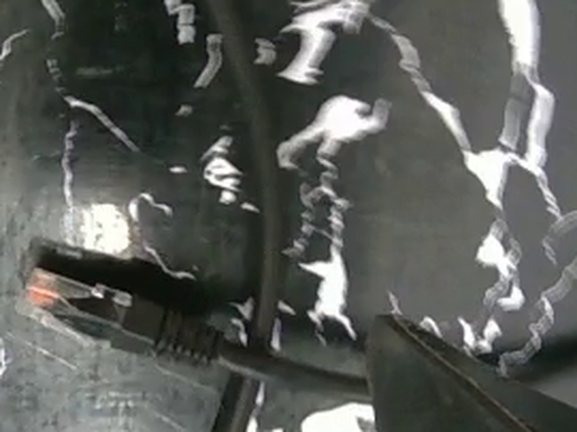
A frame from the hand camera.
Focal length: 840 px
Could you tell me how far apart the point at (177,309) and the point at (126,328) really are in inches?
0.6 inches

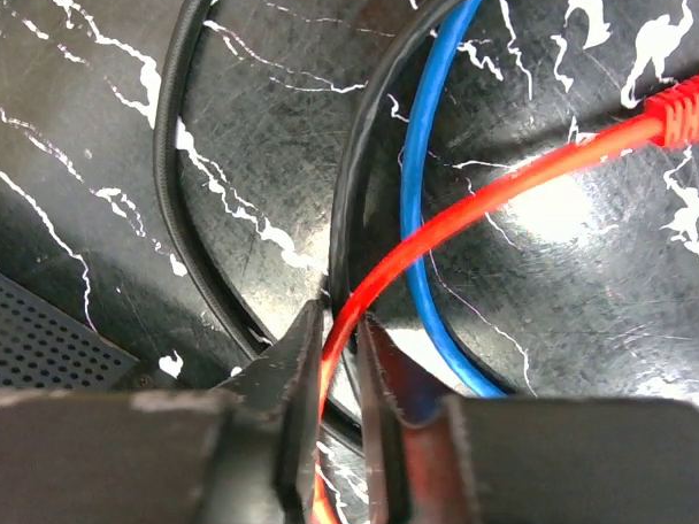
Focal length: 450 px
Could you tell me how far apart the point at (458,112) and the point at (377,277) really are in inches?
2.0 inches

